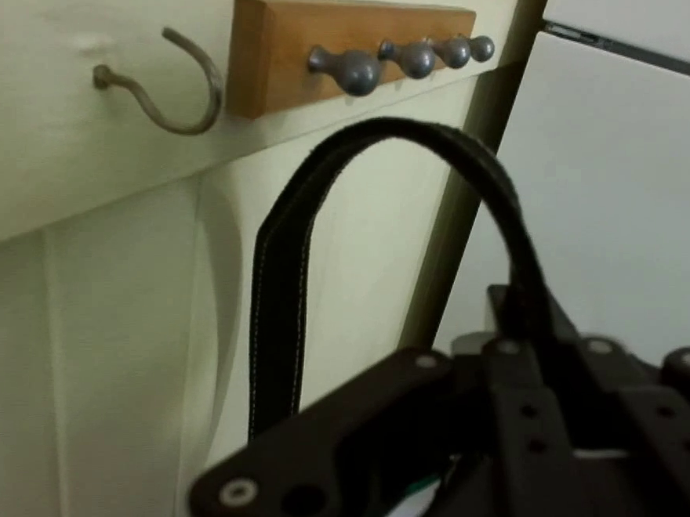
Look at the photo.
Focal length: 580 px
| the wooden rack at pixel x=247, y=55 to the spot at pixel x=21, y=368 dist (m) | 0.14 |
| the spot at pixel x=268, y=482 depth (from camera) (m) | 0.09 |
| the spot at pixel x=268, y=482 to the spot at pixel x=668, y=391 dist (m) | 0.07 |
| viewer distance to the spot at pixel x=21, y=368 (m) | 0.22 |
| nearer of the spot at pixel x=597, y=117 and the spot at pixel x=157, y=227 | spot at pixel x=157, y=227 |
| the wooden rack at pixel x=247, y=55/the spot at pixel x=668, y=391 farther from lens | wooden rack at pixel x=247, y=55 |
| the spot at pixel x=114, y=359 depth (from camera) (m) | 0.27 |
